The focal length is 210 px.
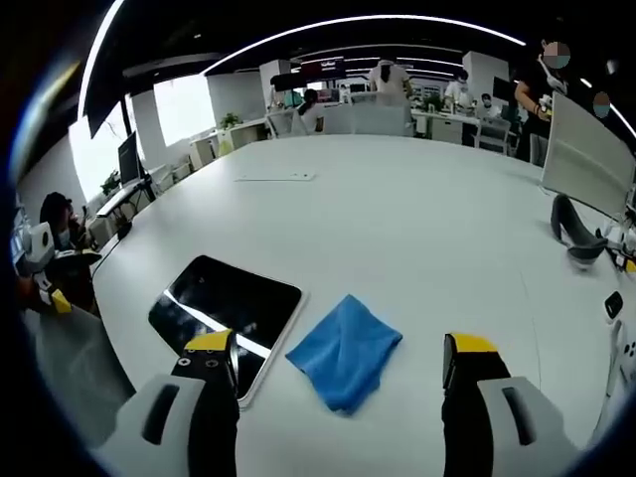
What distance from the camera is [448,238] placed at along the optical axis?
29.7cm

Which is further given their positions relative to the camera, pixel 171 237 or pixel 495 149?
pixel 495 149

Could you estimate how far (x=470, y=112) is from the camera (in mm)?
2660

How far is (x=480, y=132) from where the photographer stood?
1.930m

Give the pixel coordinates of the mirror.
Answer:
(225, 313)

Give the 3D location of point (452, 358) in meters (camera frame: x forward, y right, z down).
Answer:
(0.073, 0.058, 0.054)

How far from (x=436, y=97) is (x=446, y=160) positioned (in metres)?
2.902

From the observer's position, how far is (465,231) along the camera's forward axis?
1.002 feet

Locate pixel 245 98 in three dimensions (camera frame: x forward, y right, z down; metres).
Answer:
(4.507, -2.291, -3.992)

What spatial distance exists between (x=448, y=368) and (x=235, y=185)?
2.203ft

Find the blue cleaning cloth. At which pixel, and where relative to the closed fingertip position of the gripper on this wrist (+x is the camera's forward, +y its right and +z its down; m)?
(345, 350), offset (0.037, 0.004, 0.040)

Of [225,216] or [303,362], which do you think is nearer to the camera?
[303,362]

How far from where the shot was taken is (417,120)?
261.1cm

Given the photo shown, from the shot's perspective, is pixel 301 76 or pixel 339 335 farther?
pixel 301 76

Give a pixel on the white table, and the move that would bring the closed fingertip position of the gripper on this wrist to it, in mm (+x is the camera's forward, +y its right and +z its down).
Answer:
(417,219), offset (220, 149, -95)

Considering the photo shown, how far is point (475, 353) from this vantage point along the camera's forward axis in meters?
0.069

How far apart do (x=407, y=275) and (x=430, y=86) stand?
19.567 feet

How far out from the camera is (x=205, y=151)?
383.5 centimetres

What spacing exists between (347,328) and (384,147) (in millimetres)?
755

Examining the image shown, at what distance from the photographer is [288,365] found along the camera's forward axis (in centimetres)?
18.0
